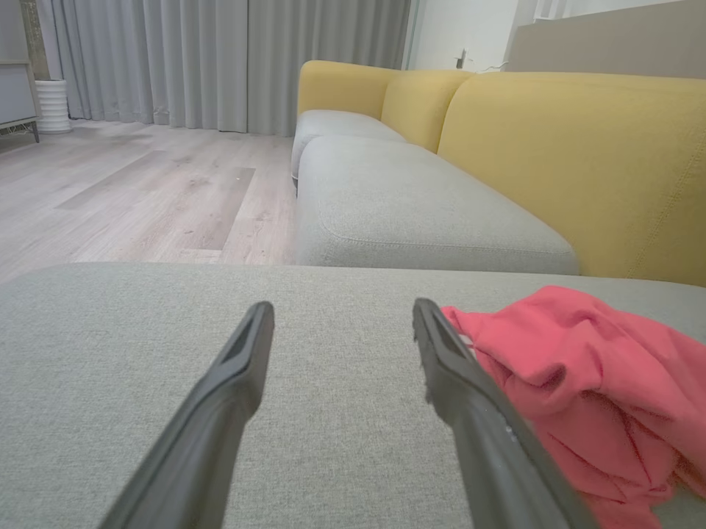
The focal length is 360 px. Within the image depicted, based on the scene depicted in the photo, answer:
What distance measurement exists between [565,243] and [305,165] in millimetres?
855

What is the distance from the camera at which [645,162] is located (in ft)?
2.22

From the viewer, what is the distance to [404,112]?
213.5 cm

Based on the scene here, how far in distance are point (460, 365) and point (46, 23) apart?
13.873ft

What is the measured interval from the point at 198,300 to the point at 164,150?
2.60 metres

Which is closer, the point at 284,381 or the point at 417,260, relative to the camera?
the point at 284,381

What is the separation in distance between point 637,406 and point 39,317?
45.1 centimetres

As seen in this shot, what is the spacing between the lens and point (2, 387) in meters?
0.23

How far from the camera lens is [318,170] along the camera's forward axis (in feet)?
3.45

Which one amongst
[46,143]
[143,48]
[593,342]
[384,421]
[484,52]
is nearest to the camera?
[593,342]

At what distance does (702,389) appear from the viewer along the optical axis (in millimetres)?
235

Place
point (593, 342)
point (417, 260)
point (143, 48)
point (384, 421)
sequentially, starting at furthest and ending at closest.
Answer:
point (143, 48)
point (417, 260)
point (384, 421)
point (593, 342)

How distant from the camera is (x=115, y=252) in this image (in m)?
1.16

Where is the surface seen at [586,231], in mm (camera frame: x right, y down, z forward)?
(507, -72, 790)

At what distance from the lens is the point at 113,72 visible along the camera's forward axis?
3.18 metres

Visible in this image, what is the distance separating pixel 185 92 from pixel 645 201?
369.8 cm

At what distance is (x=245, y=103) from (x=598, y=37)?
301.1cm

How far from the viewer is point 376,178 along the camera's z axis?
0.92 metres

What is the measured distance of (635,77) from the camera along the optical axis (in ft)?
2.60

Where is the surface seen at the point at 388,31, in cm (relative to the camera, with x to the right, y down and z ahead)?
(32.7, -214.7, 336.2)

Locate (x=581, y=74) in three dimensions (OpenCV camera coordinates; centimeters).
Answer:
(60.5, -50.4, 96.8)

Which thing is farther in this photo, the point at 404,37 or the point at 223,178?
the point at 404,37

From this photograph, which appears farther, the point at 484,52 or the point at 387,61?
the point at 387,61
